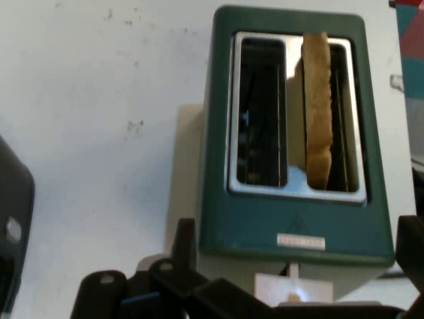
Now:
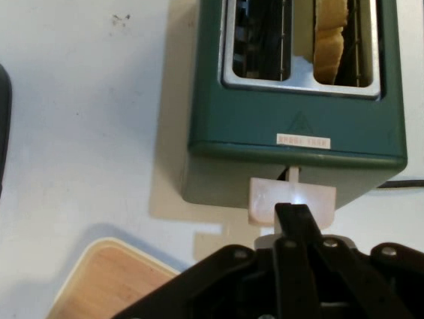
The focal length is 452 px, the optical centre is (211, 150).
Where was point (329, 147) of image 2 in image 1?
[324, 245]
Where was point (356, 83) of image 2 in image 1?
[346, 188]
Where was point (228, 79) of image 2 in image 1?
[233, 186]
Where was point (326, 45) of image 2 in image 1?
[316, 159]
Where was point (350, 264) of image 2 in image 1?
out of view
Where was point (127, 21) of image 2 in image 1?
[140, 127]
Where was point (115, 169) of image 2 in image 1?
[126, 263]
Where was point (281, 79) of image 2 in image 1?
[279, 185]
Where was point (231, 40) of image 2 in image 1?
[235, 152]
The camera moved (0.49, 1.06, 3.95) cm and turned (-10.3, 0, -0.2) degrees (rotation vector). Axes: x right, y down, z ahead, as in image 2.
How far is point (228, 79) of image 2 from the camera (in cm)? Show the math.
In image 1: (233, 186)
Lens distortion: small
With the camera's turn undone = (233, 186) rotated by (10.3, 0, 0.2) degrees = (233, 105)
Shift in y = 105 - 79 = 26 px
Pixels from centre = 105 - 150 = -45 px
Depth = (focal length * move down - pixels from centre * move ahead) / shift = (452 * 1.06 - (-45) * 3.95) / 26 = (479.12 - (-177.75)) / 26 = 656.87 / 26 = 25.3 cm
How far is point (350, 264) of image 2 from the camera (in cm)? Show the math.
In image 1: out of view, so can't triangulate
Depth ~ 12.1 cm
